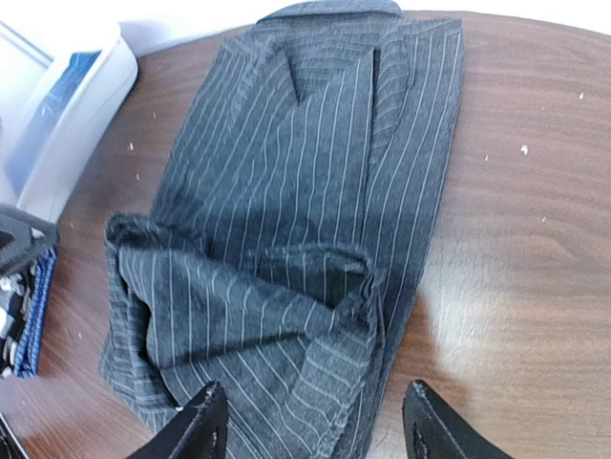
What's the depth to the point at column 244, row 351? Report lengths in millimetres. 183 millimetres
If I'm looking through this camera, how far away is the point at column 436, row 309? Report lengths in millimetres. 192 millimetres
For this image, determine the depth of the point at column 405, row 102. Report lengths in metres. 0.218 metres
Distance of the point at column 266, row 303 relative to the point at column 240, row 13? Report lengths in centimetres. 38.4 centimetres
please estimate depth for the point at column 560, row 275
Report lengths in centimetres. 16.7 centimetres
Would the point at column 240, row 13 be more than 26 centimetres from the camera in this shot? yep
